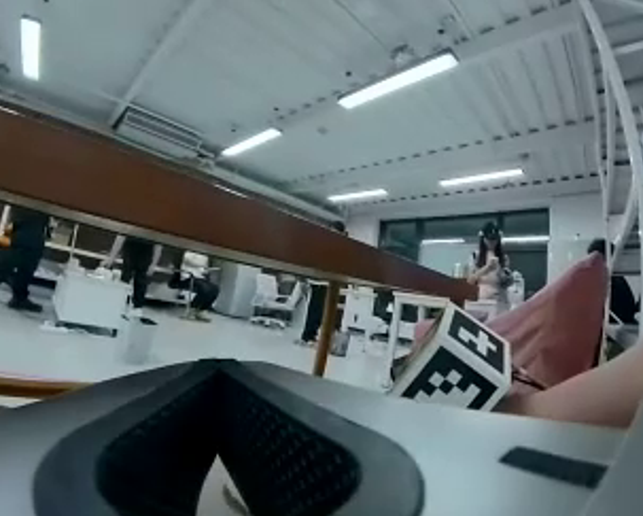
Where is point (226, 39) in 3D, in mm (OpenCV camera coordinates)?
(-805, -2117, 2567)

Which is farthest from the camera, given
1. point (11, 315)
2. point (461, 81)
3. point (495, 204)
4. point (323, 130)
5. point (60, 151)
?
point (495, 204)

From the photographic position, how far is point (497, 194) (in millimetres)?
5292

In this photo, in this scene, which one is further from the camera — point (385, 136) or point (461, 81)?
point (385, 136)

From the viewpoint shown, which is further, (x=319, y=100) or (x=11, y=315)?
(x=319, y=100)

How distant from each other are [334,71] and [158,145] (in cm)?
310.8

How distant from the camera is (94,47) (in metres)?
2.425

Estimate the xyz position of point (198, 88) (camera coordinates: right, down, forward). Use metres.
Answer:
(-1.413, -2.088, 3.364)

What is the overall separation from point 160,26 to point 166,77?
2.900ft

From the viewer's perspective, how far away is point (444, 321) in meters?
0.243

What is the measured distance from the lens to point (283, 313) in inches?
218.84

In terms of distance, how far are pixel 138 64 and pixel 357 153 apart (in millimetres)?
3458

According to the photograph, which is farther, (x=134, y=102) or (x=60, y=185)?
(x=134, y=102)

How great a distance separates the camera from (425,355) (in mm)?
233

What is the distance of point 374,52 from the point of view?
9.167 ft

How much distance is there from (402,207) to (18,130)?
19.206ft

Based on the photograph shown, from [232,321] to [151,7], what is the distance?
4.234m

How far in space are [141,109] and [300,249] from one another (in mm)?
4822

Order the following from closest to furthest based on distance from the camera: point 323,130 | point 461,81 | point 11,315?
point 11,315
point 461,81
point 323,130

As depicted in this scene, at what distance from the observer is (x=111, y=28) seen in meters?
2.203

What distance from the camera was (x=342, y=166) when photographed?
553.3 centimetres

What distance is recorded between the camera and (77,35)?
7.167ft

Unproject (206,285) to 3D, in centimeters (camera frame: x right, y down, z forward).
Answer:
(-151.9, 40.8, 418.7)
